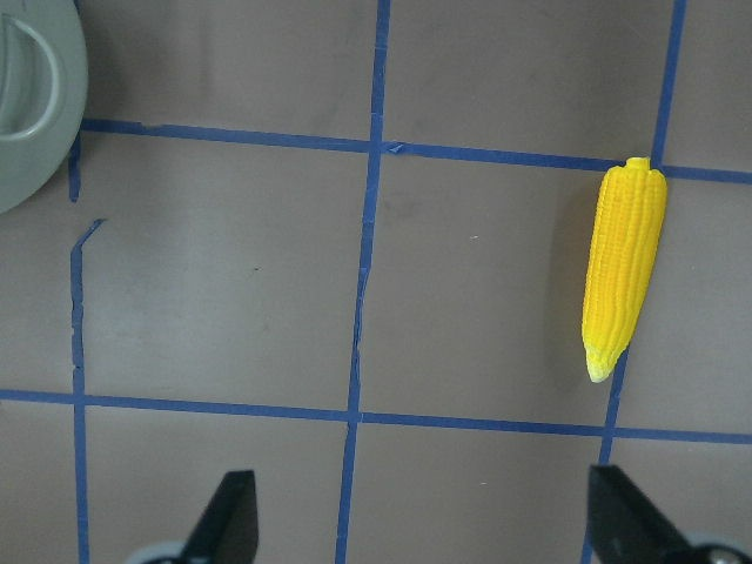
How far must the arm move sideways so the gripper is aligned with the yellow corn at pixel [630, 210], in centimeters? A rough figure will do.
right by 18 cm
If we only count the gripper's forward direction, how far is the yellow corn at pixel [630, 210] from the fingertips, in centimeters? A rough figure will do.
27 cm
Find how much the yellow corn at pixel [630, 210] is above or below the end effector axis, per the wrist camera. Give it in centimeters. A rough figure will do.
up by 9 cm
